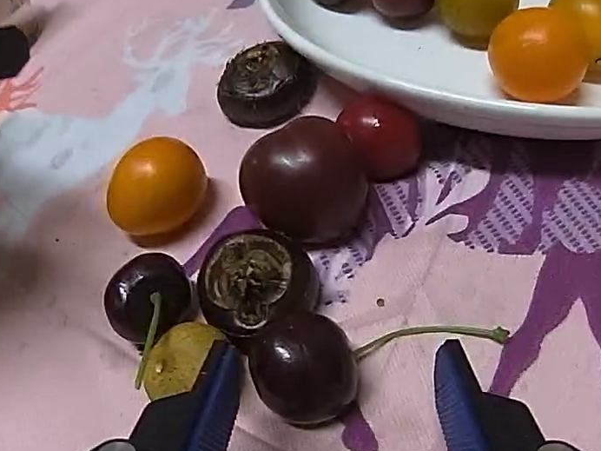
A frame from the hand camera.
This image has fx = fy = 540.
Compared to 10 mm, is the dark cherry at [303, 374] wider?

Yes.

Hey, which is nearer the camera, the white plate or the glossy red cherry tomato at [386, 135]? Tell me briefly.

the glossy red cherry tomato

